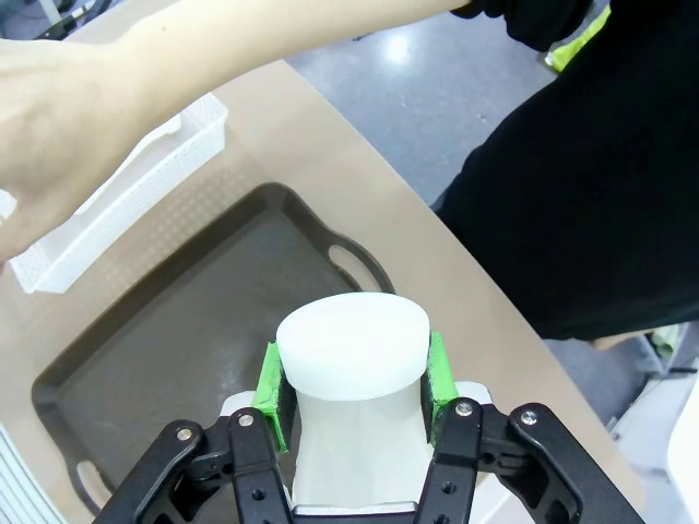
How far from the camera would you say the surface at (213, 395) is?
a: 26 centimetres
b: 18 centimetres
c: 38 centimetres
c
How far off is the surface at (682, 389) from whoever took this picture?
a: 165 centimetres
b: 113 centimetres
b
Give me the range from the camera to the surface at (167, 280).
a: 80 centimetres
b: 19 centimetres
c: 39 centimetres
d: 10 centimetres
c
